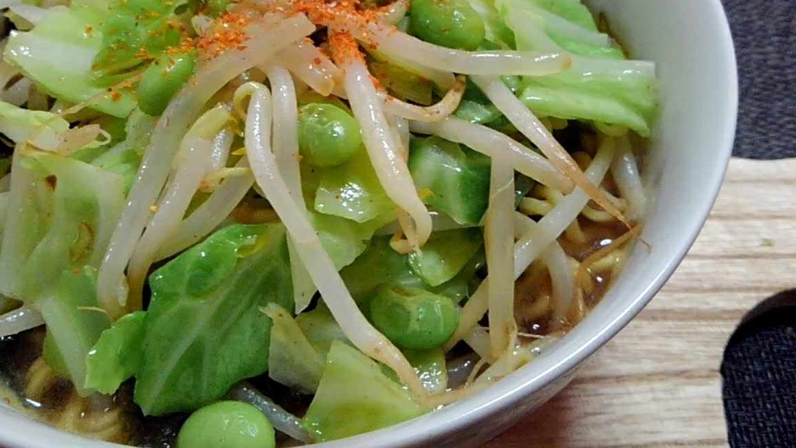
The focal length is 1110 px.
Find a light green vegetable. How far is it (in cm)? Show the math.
Pixel: (211, 318)
Edge pixels: (150, 414), (270, 224)
Apparent span = sqrt((270 - 150)**2 + (414 - 224)**2) = 225 px
True span ~ 3.9 cm
Distance from the camera = focal length * true span / apparent span = 1110 * 3.9 / 225 = 19.2 cm
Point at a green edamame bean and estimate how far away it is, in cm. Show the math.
Pixel: (413, 316)
Edge pixels: (370, 305), (458, 327)
Apparent span = sqrt((458 - 370)**2 + (327 - 305)**2) = 91 px
True span ~ 1.6 cm
Distance from the camera = focal length * true span / apparent span = 1110 * 1.6 / 91 = 19.5 cm
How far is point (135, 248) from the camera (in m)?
0.20
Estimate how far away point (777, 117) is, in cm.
31.2
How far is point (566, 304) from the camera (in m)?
0.21
